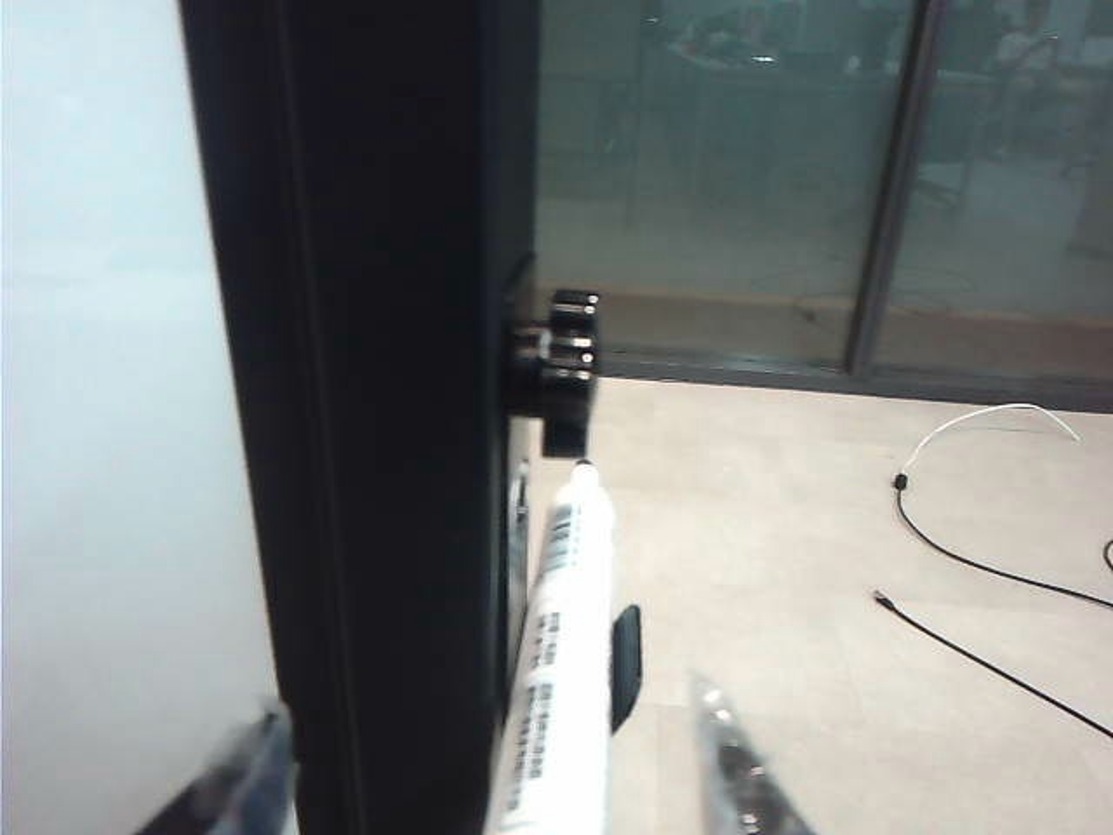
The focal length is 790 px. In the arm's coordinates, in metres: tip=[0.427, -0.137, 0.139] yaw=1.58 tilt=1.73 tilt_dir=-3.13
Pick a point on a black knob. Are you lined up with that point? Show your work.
Black knob: at (557, 371)
Spot straight below the gripper: (492, 722)
Error right in the image: about 0.005 m
Error up in the image: about 0.014 m
Image right, in the arm's axes = (cos(yaw), sin(yaw)) = (cos(1.58), sin(1.58)) = (-0.009, 1.000)
Image up, in the arm's axes = (-sin(yaw), cos(yaw)) = (-1.000, -0.009)
Move = error right * image right + error up * image up = 0.005 * (-0.009, 1.000) + 0.014 * (-1.000, -0.009) = (-0.014, 0.005) m
Goal = tip + move = (0.427, -0.137) + (-0.014, 0.005) = (0.413, -0.132) m
Distance to move = sqrt((-0.014)^2 + 0.005^2) = 0.015 m
Lined up (within 0.02 m)? 0.015 < 0.02, so yes
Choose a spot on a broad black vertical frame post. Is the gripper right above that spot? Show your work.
Broad black vertical frame post: at (367, 400)
Spot straight below the gripper: (492, 722)
Error right in the image: about -0.015 m
Error up in the image: about 0.007 m
Image right, in the arm's axes = (cos(yaw), sin(yaw)) = (cos(1.58), sin(1.58)) = (-0.009, 1.000)
Image up, in the arm's axes = (-sin(yaw), cos(yaw)) = (-1.000, -0.009)
Move = error right * image right + error up * image up = -0.015 * (-0.009, 1.000) + 0.007 * (-1.000, -0.009) = (-0.007, -0.015) m
Goal = tip + move = (0.427, -0.137) + (-0.007, -0.015) = (0.420, -0.152) m
Distance to move = sqrt((-0.007)^2 + (-0.015)^2) = 0.017 m
Lined up (within 0.02 m)? 0.017 < 0.02, so yes
